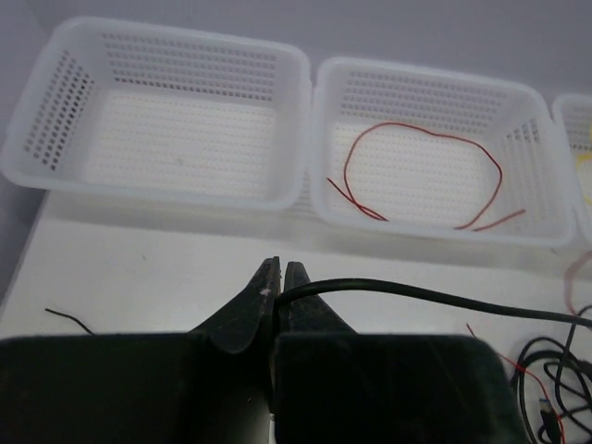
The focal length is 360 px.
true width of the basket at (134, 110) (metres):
0.348
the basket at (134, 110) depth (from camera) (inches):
22.1
